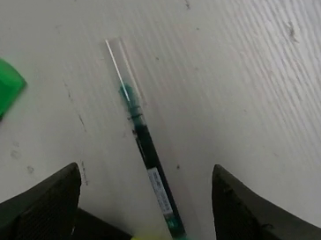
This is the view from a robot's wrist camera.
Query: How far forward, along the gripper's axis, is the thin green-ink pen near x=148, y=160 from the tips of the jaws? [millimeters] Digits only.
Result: 41
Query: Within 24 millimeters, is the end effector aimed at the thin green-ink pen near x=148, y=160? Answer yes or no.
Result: No
